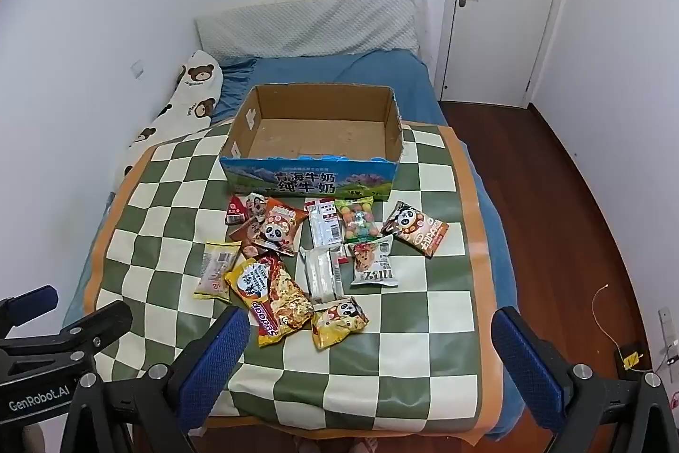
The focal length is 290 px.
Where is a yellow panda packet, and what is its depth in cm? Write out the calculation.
Pixel: (339, 318)
Endpoints: (311, 329), (362, 310)
Size in the image = √((362 - 311)² + (329 - 310)²) = 54 px
True size ≈ 9.2 cm
Depth = focal length × true size / size in the image = 290 × 9.2 / 54 = 49.4 cm
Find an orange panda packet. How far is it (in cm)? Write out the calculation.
Pixel: (281, 222)
Endpoints: (273, 250), (288, 205)
Size in the image = √((288 - 273)² + (250 - 205)²) = 47 px
True size ≈ 9.4 cm
Depth = focal length × true size / size in the image = 290 × 9.4 / 47 = 58.0 cm
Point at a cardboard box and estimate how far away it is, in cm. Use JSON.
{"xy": [297, 139], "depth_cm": 66.5}
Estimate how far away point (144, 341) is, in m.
0.41
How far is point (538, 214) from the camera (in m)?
1.57
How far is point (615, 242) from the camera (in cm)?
139.7
